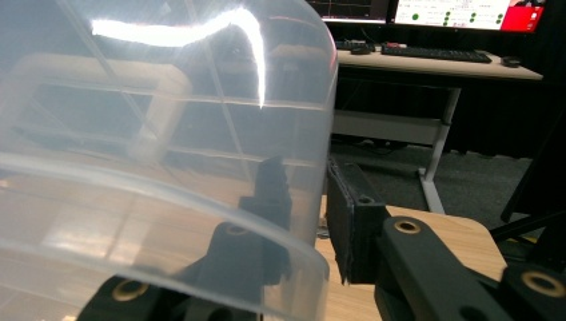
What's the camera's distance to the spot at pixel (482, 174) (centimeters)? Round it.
It's 187 cm away.
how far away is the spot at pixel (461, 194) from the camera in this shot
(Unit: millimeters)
1676 mm from the camera.
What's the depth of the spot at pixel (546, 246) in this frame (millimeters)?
1135 mm from the camera.
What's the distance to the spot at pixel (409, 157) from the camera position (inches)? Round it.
Its depth is about 80 in.
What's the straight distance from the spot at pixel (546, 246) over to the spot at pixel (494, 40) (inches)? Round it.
It's about 40 in.
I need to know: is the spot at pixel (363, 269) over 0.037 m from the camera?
Yes.
